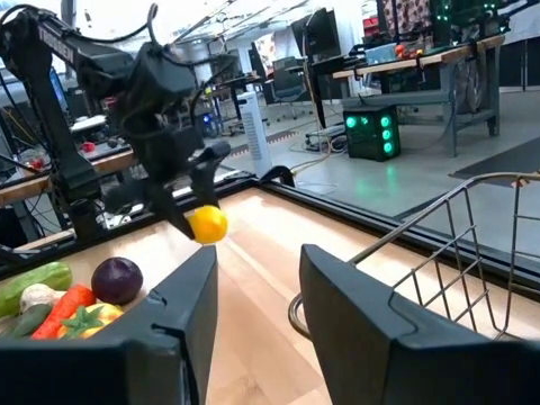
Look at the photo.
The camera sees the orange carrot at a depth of nineteen inches.
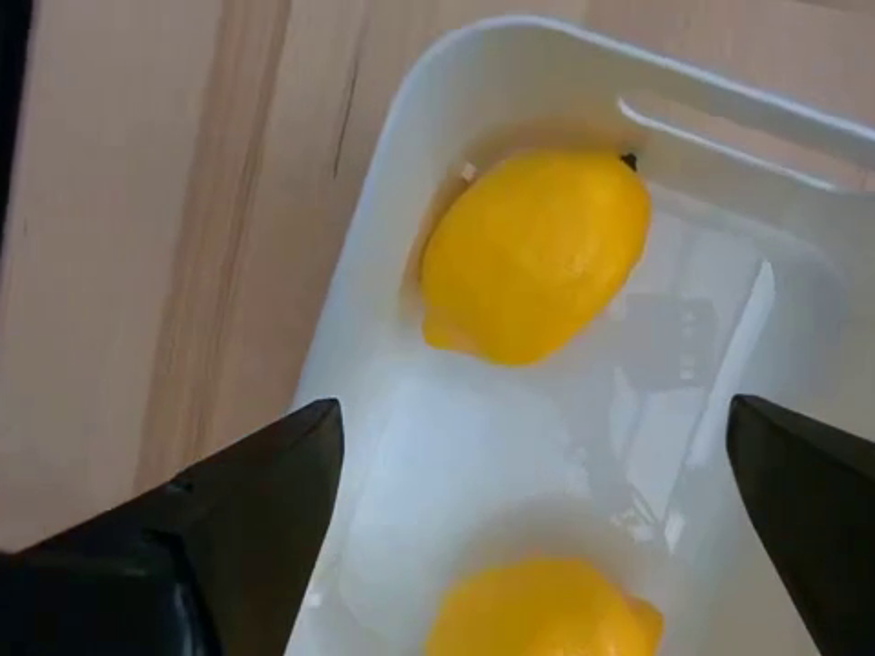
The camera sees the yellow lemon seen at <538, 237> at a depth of six inches.
